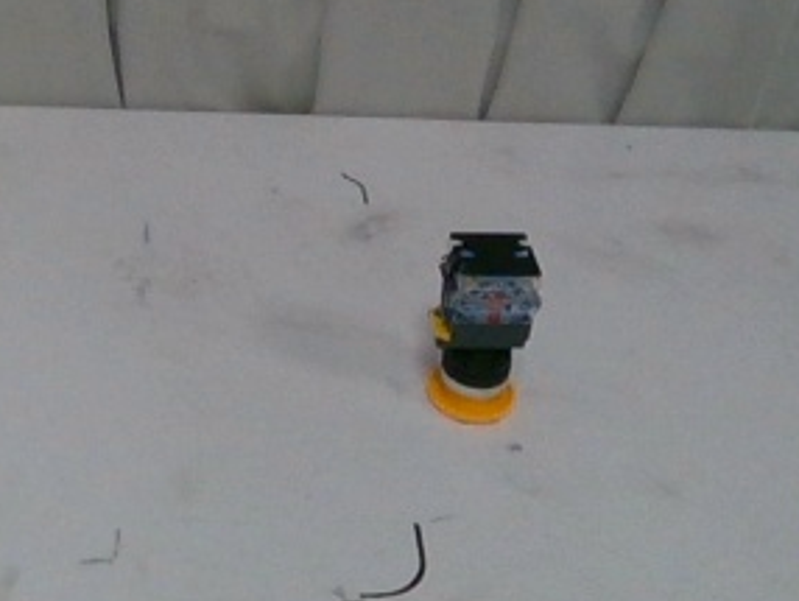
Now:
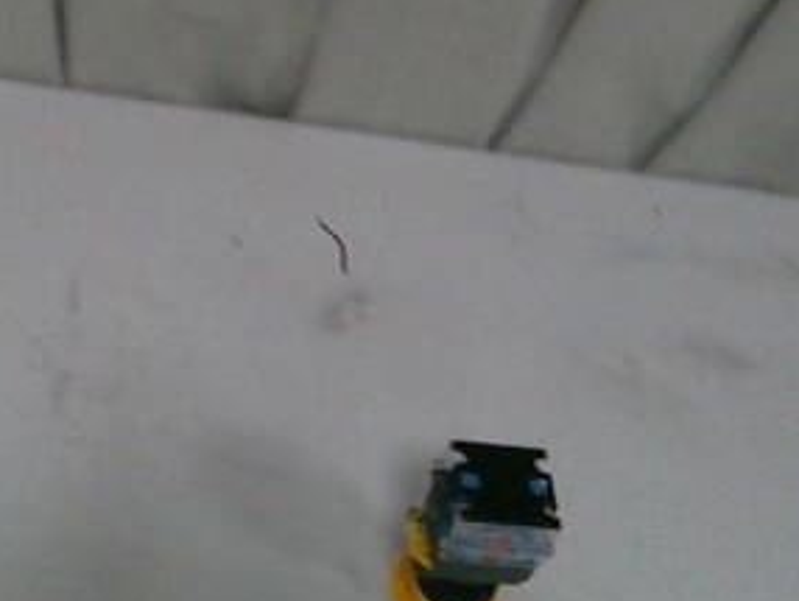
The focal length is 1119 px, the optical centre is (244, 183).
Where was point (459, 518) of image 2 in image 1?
[460, 278]
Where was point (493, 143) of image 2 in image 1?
[482, 113]
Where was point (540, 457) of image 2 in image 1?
[523, 240]
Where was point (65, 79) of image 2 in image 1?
[123, 100]
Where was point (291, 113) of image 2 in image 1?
[310, 108]
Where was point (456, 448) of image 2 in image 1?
[453, 237]
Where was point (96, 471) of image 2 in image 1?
[178, 336]
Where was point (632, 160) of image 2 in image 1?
[603, 113]
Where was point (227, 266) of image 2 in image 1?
[269, 208]
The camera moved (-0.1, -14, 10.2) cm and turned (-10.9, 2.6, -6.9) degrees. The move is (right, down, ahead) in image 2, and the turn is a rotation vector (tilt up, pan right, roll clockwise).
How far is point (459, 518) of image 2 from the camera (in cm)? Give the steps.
Same point in image 1: (460, 278)
Lens distortion: small
Corrected for the turn = (460, 278) rotated by (10.9, -2.6, 6.9) degrees = (408, 87)
Shift in y = 87 − 518 = -431 px
Pixels from centre = 87 − 183 = -96 px
Depth = (focal length × move down − pixels from centre × move ahead) / shift = (1119 × (-14) − (-96) × 10.2) / (-431) = (-15666 − (-979.2)) / (-431) = -14686.8 / (-431) = 34.1 cm
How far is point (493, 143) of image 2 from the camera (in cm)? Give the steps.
Same point in image 1: (482, 113)
Lens distortion: small
Corrected for the turn = (482, 113) rotated by (10.9, -2.6, 6.9) degrees = (455, -77)
Shift in y = -77 − 143 = -220 px
Pixels from centre = -77 − 183 = -260 px
Depth = (focal length × move down − pixels from centre × move ahead) / shift = (1119 × (-14) − (-260) × 10.2) / (-220) = (-15666 − (-2652)) / (-220) = -13014 / (-220) = 59.2 cm
